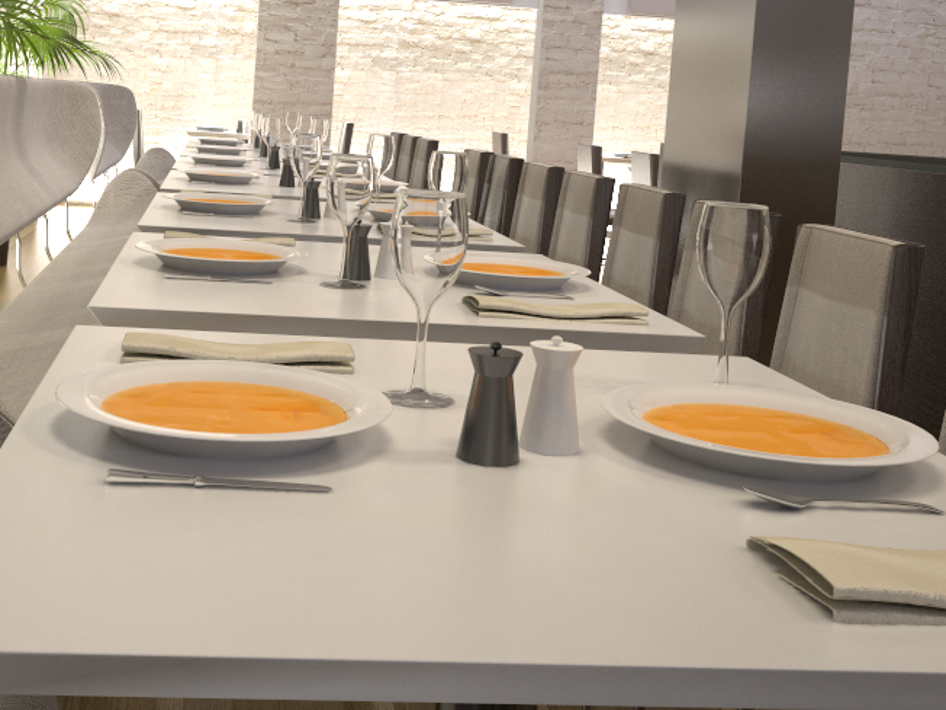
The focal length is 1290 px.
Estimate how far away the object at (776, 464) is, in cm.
129.0
